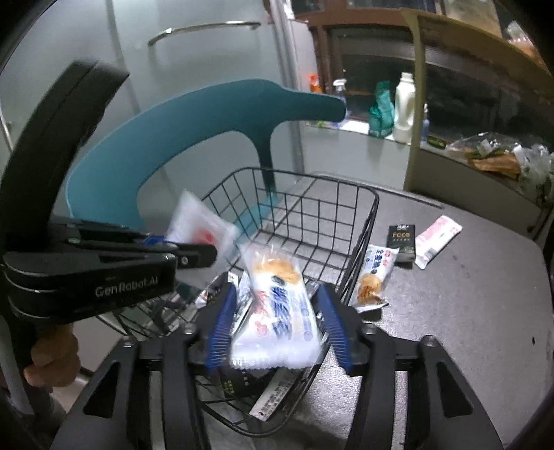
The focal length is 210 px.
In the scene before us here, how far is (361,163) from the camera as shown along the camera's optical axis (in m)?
1.01

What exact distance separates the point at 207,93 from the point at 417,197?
0.52 metres

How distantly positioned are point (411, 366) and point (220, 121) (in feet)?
1.70

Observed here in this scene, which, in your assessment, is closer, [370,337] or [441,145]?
[370,337]

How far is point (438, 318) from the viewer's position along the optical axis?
0.734 feet

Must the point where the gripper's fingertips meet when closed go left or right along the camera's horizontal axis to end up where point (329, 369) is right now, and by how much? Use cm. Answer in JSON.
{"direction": "right", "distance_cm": 6.7}

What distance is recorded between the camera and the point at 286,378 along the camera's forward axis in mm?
135

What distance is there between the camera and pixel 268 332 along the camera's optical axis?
0.349 feet

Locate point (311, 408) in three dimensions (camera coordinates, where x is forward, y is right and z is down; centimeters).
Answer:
(19.1, 4.2, 20.8)

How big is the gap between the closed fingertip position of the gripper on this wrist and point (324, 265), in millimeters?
229

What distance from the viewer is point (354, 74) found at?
87.5cm

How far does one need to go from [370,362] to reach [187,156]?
78.6cm

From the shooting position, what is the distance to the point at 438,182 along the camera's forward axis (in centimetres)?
76.8

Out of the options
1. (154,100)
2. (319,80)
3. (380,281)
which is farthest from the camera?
(319,80)

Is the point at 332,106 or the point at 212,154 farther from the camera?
the point at 212,154

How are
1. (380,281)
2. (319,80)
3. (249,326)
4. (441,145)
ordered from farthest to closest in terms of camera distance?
(319,80), (441,145), (380,281), (249,326)

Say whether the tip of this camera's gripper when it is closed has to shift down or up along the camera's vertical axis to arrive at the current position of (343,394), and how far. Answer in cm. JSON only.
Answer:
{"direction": "down", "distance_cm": 15.8}

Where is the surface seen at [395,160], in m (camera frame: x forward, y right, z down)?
(0.885, 0.577, -0.349)

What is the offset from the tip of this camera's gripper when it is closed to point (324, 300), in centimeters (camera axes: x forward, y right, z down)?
(-2.0, 2.5, 0.0)

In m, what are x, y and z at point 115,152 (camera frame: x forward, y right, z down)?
(0.281, -0.279, -0.140)

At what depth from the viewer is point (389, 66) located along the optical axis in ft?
2.42

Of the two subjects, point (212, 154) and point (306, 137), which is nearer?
point (212, 154)

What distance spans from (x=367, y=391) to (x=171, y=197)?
2.530 ft

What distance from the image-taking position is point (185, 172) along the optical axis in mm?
706

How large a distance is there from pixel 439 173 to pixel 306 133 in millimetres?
736

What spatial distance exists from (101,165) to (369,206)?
1.680 ft

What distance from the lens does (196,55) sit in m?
0.52
